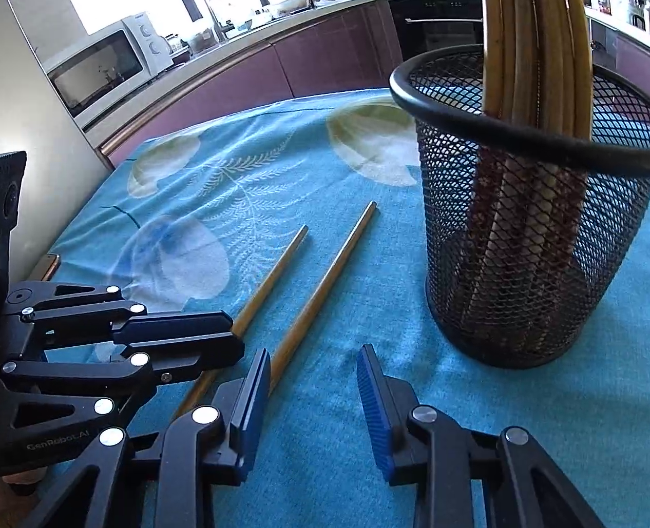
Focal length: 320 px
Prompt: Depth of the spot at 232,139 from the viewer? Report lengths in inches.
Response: 11.6 in

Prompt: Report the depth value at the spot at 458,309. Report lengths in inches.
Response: 4.1 in

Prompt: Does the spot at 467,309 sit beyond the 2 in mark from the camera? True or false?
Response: true

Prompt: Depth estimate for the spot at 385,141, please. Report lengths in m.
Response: 0.225 m

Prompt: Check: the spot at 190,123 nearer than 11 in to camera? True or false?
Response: false

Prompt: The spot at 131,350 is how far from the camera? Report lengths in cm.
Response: 10.8 cm

